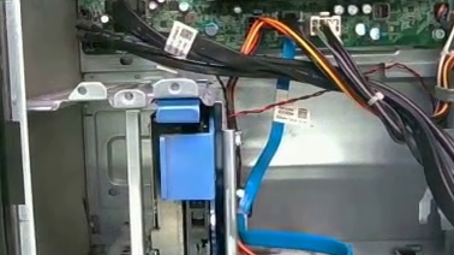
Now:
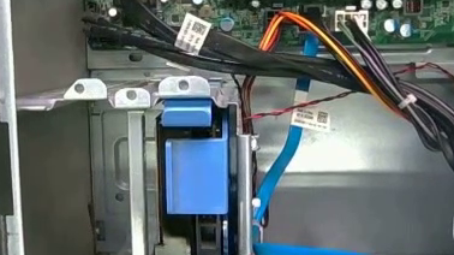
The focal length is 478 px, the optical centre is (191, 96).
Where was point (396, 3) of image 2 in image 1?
[366, 8]
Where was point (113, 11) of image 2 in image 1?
[105, 18]
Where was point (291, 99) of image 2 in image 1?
[272, 97]
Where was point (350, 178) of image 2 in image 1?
[327, 170]
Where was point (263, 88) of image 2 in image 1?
[245, 88]
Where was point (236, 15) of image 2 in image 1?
[219, 20]
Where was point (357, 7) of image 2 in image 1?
[330, 13]
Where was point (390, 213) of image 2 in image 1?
[365, 202]
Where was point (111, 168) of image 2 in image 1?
[104, 166]
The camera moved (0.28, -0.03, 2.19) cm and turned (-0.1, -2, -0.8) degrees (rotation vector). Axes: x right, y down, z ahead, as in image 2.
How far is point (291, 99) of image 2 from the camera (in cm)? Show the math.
Same point in image 1: (272, 97)
Lens distortion: small
Corrected for the turn = (272, 97) rotated by (0.1, 2, 0.8) degrees = (289, 97)
Parallax in x = 289 - 291 = -2 px, too small to triangulate
Depth by eye ~ 30.8 cm
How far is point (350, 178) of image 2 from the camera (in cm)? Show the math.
Same point in image 1: (327, 170)
Lens distortion: small
Corrected for the turn = (327, 170) rotated by (0.1, 2, 0.8) degrees = (344, 172)
Parallax in x = 344 - 350 = -6 px, too small to triangulate
Depth by eye ~ 32.0 cm
